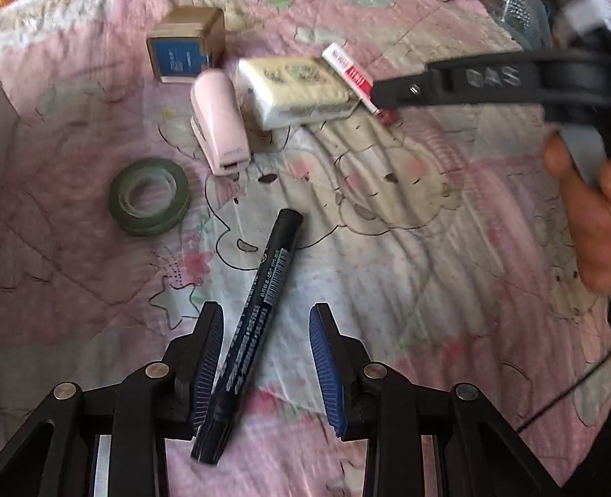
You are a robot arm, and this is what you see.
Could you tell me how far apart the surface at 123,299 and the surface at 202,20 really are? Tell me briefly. Around 196 millimetres, point to point.
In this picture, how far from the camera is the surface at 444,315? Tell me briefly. 174 millimetres, roughly.
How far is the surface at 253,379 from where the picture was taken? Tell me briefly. It's roughly 139 millimetres from the lens.
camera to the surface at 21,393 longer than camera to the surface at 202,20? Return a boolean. false
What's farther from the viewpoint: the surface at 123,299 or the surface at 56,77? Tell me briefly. The more distant is the surface at 56,77.
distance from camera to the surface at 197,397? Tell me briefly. Close to 74 millimetres.
